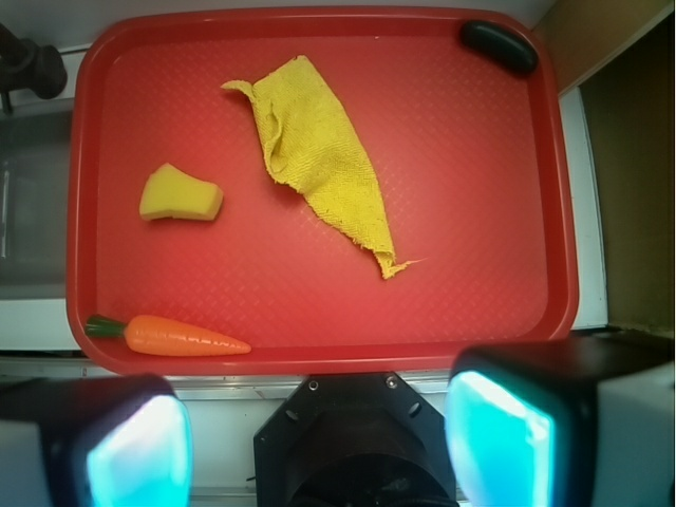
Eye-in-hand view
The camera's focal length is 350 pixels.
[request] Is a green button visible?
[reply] No.
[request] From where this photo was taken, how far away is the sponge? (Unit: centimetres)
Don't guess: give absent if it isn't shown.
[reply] 27.8 centimeters.
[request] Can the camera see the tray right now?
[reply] Yes.
